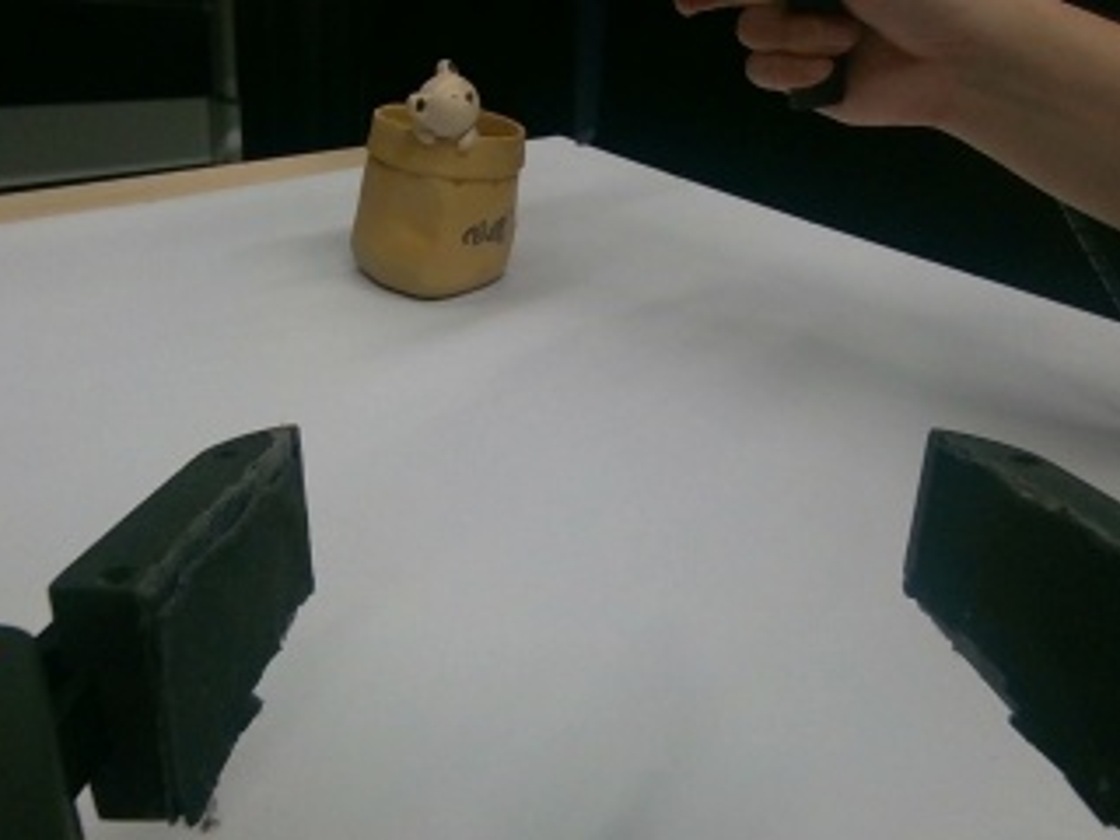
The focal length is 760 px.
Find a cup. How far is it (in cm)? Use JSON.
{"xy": [439, 218], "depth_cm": 35.2}
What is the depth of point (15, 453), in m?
0.236
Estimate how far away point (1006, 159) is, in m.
0.326
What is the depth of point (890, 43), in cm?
32.2
